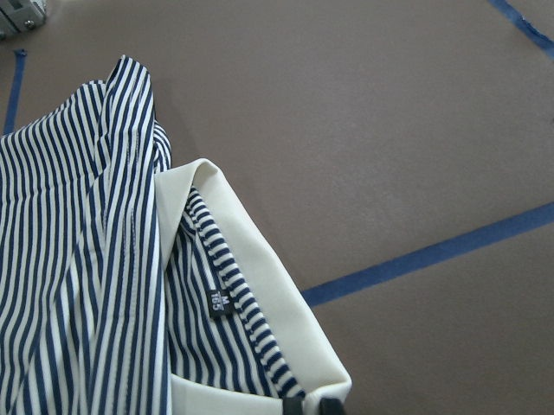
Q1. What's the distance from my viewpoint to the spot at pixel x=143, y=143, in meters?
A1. 0.268

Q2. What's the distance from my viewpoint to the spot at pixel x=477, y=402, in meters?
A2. 0.169

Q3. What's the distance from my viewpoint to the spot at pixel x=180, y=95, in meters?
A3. 0.320

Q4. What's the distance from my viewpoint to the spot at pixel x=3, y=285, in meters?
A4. 0.248

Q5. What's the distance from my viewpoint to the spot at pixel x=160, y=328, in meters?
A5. 0.200

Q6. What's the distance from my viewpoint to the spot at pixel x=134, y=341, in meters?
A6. 0.200

